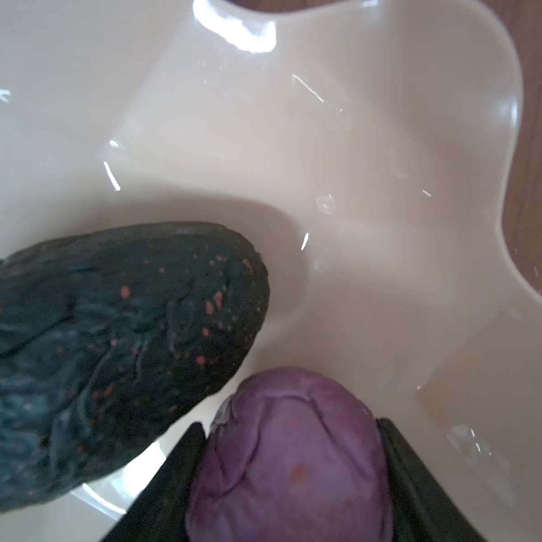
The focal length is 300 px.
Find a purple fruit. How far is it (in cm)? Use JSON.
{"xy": [290, 478], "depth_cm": 6.7}
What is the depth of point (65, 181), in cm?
8.7
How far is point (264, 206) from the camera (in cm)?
10.1
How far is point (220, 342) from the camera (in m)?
0.076
